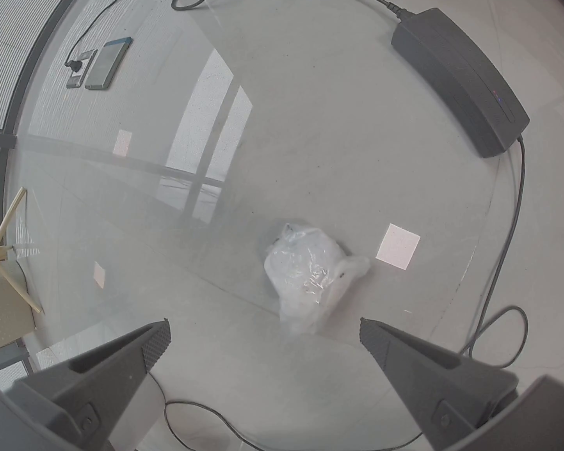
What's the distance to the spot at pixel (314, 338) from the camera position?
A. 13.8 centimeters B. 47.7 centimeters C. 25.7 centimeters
C.
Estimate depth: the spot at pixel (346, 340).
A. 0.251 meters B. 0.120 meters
A.
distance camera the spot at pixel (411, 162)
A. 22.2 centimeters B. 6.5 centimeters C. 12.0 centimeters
A.
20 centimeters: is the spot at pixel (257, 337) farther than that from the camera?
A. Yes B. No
A.
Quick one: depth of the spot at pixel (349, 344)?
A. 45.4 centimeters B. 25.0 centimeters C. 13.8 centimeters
B.
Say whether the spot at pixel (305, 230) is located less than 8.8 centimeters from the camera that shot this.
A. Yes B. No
B.
